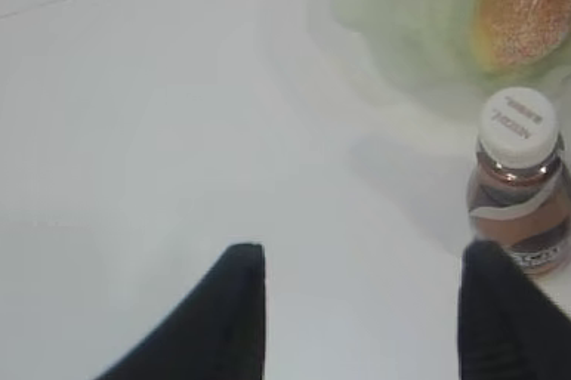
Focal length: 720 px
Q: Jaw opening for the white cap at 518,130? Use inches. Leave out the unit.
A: 1.2
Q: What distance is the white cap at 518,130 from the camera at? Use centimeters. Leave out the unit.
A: 29.5
